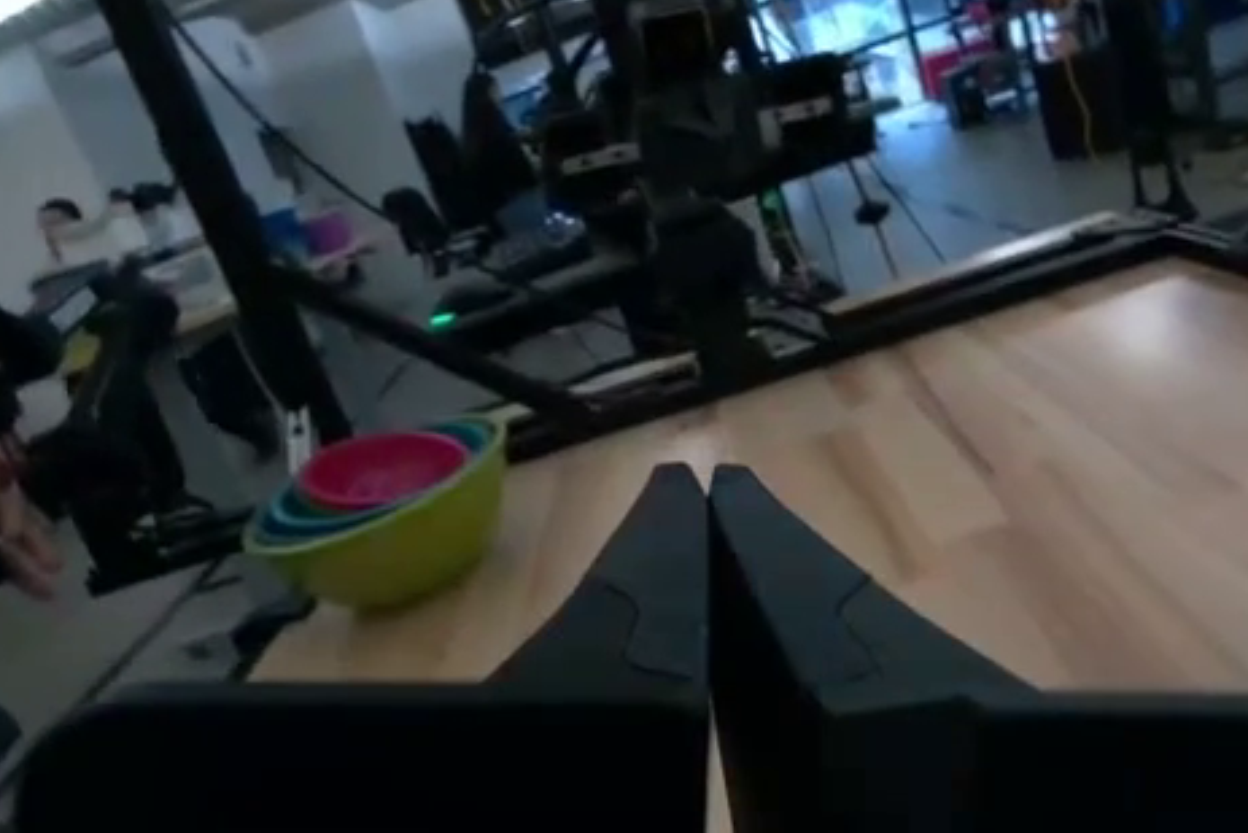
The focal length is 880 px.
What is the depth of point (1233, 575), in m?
0.350
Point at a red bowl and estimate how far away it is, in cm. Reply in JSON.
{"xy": [370, 470], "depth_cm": 61.6}
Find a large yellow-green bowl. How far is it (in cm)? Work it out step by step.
Pixel: (386, 562)
Edges: (296, 583), (502, 476)
Size in pixels = √((502 - 296)² + (583 - 476)²) = 232 px
Physical size ≈ 14.1 cm
Depth = focal length · physical size / size in pixels = 880 · 14.1 / 232 = 53.5 cm
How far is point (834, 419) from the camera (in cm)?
63.2
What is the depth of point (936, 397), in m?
0.607
